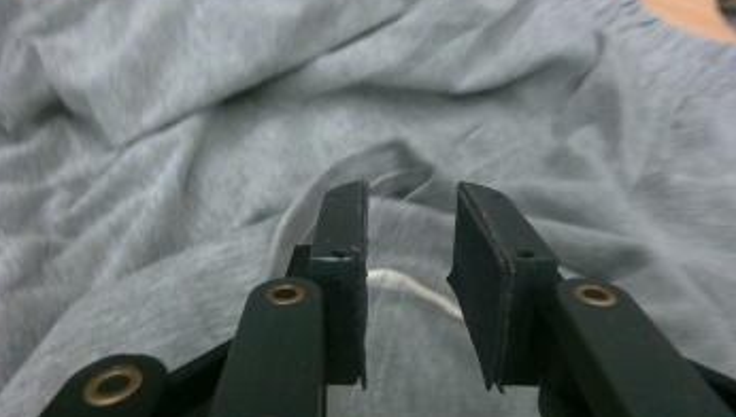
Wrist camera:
Along the viewing direction, how far away is the white drawstring @ column 424, row 292? (Unit: mm) No need to be exact. Digits only.
149

Estimate how far the white drawstring @ column 424, row 292 lies from the surface at column 460, row 364 in the physical scene. (Unit: mm) No need to be exact. Digits only.
24

is the camera less than 300 millimetres away from the surface at column 18, row 177
yes

